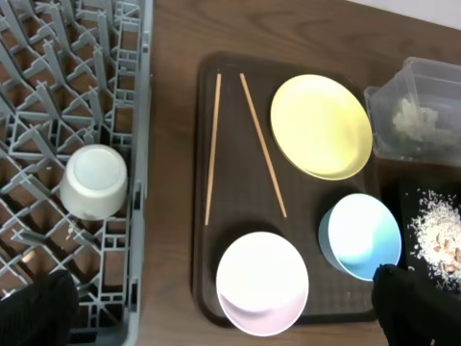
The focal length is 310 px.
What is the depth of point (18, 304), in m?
0.069
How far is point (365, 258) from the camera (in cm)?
46.7
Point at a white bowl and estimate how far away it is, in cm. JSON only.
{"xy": [93, 185], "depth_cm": 30.4}
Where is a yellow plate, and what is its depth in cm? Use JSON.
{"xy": [321, 129], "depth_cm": 52.0}
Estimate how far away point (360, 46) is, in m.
0.609
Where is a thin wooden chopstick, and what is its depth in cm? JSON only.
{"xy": [242, 77], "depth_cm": 50.9}
